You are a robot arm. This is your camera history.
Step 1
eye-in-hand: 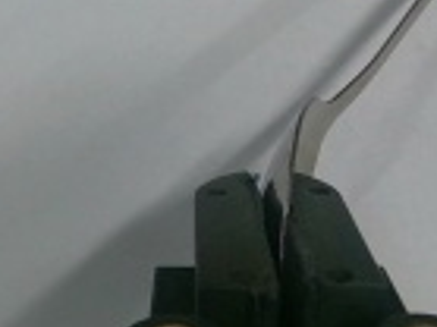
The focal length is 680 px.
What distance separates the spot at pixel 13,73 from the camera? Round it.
16 centimetres
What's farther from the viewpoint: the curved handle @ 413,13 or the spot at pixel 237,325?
The curved handle @ 413,13
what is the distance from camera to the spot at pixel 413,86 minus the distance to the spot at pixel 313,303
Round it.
9 centimetres
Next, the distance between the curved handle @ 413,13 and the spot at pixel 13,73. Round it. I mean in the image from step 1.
10 centimetres
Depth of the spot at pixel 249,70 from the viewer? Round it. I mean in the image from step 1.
16 centimetres
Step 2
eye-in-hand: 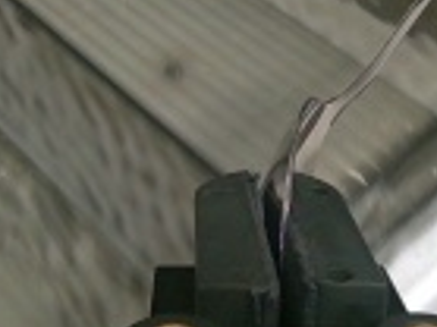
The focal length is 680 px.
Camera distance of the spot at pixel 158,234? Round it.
22 centimetres
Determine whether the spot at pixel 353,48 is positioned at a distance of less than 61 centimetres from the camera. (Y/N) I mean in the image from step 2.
Y
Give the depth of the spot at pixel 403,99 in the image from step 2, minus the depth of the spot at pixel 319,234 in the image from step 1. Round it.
22 centimetres
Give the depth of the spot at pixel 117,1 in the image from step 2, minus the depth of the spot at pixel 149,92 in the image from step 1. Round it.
19 centimetres
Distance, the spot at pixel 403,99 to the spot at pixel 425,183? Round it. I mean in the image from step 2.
9 centimetres
